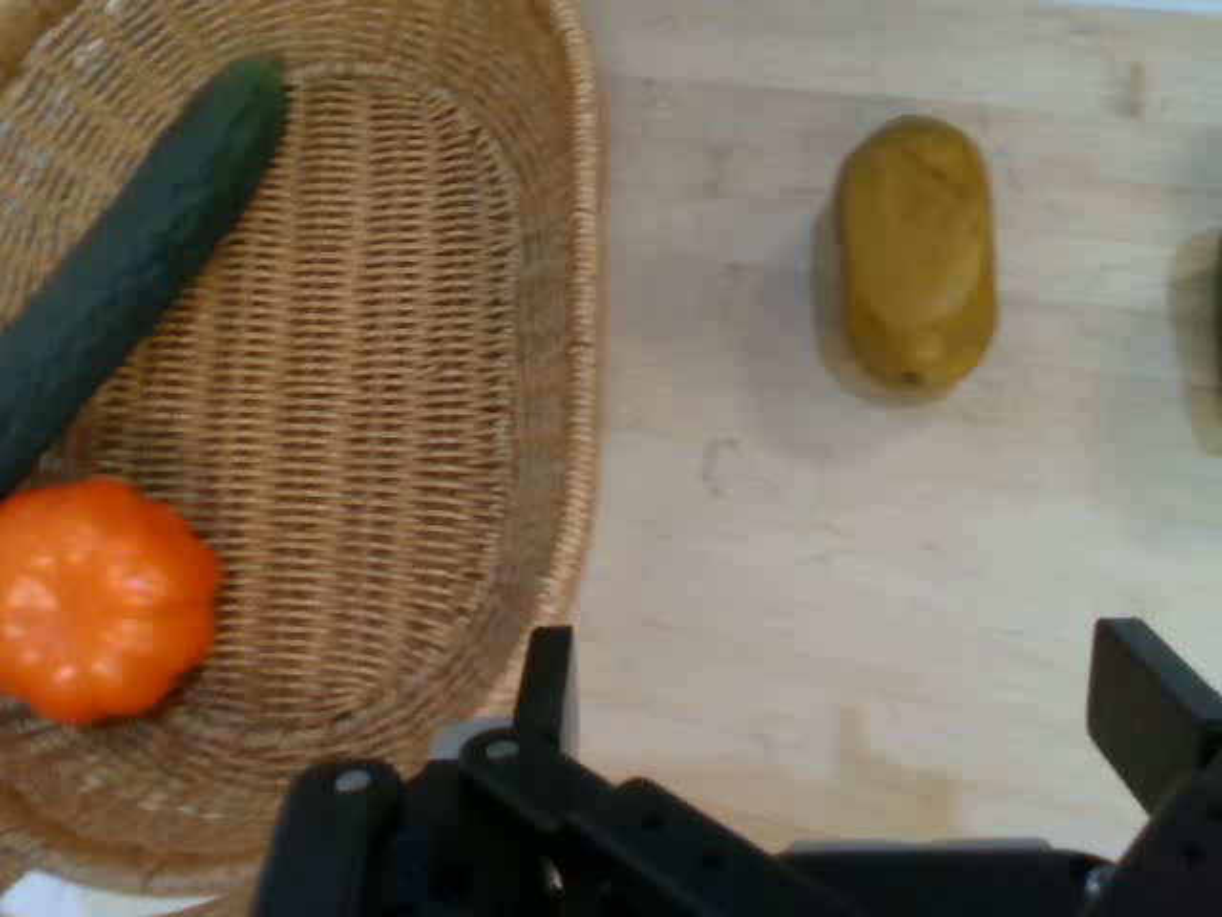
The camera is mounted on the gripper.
How far are the brownish-yellow vegetable at (x=915, y=251) and the cucumber at (x=132, y=258) from each other, in centimetres?
27.0 cm

Measure the width of the brownish-yellow vegetable from the image. Use centimetres.
4.8 cm

What does the brownish-yellow vegetable measure lengthwise, in centimetres?
9.1 cm

